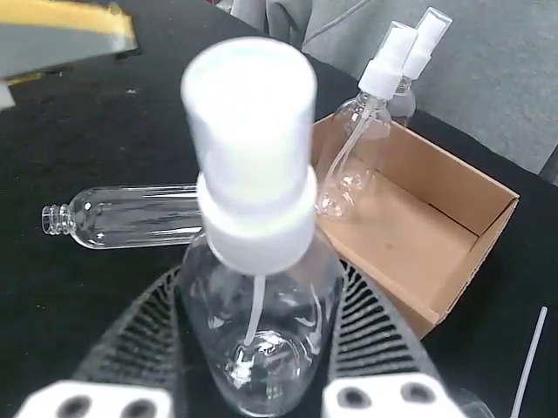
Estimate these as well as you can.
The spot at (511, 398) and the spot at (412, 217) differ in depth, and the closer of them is the spot at (511, 398).
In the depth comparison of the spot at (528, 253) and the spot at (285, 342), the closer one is the spot at (285, 342).
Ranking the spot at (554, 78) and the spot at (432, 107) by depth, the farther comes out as the spot at (432, 107).
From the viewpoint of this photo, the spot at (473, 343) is 0.26 m away.
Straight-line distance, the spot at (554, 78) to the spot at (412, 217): 0.25 m.
